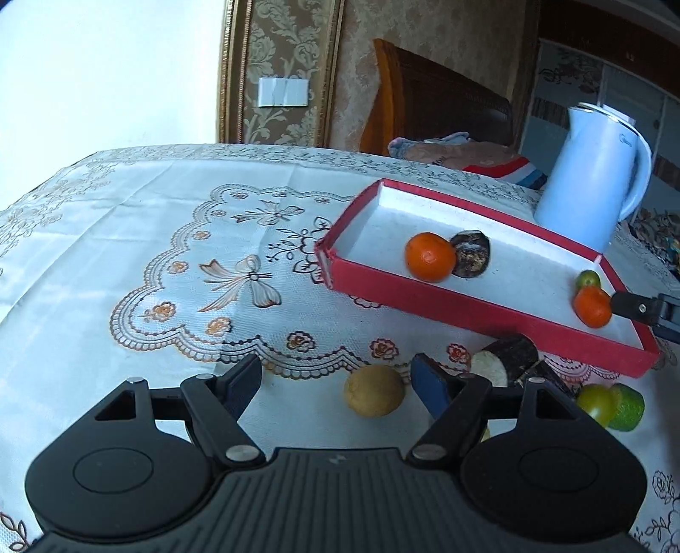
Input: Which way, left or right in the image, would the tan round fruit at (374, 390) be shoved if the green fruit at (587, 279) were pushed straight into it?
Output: left
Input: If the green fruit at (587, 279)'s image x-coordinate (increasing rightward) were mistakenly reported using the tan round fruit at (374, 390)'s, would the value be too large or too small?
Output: too small
